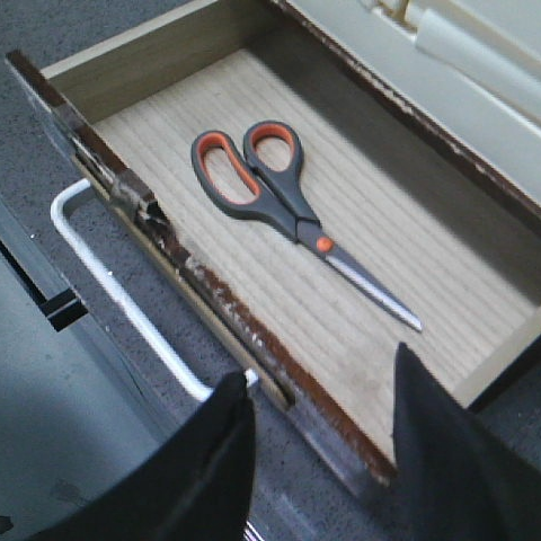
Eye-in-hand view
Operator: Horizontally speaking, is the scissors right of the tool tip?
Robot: nope
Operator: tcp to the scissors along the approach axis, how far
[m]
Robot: roughly 0.251 meters
